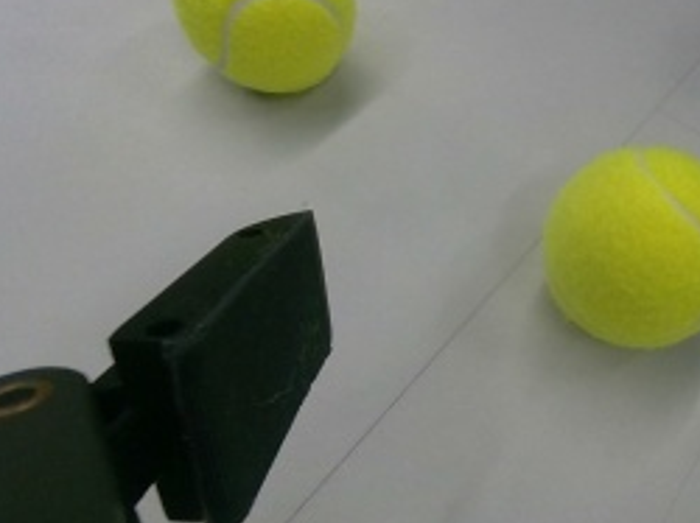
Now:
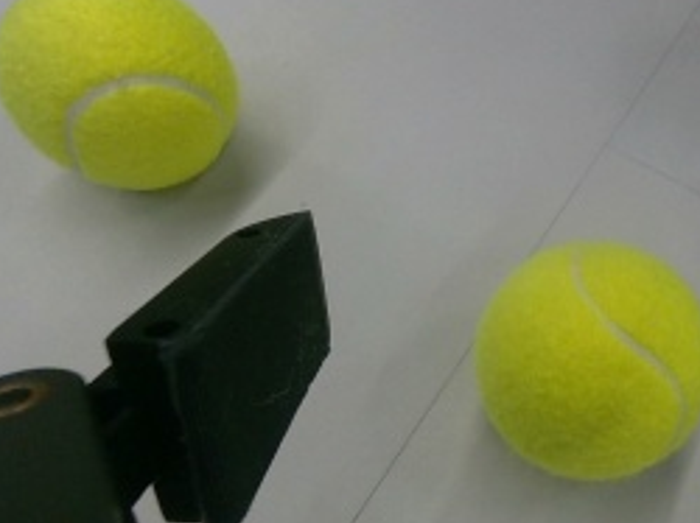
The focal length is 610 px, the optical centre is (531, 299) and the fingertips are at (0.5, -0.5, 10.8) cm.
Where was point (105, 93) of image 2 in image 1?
out of view
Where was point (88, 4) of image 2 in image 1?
out of view
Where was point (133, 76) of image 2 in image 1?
out of view
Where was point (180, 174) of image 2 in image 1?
[303, 81]
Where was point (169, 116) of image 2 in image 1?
[306, 23]
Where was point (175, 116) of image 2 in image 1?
[311, 24]
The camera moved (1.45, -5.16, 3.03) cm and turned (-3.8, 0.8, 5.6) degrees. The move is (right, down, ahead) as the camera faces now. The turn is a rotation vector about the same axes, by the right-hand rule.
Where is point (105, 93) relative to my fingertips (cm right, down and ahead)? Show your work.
Match in image 1: out of view, so can't triangulate
Depth: about 17.3 cm
Right of the camera: about -12.3 cm
Down from the camera: about -5.9 cm
Offset = (right, down, depth) - fingertips = (-12.3, -5.9, 17.3) - (0.5, -0.5, 10.8) = (-12.8, -5.4, 6.5) cm
Between the fingers? no
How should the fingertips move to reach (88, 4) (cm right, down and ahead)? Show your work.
Match in image 1: out of view, so can't triangulate
Depth: about 17.2 cm
Right of the camera: about -12.7 cm
Down from the camera: about -8.4 cm
Offset = (right, down, depth) - fingertips = (-12.7, -8.4, 17.2) - (0.5, -0.5, 10.8) = (-13.2, -7.9, 6.4) cm
Between the fingers? no
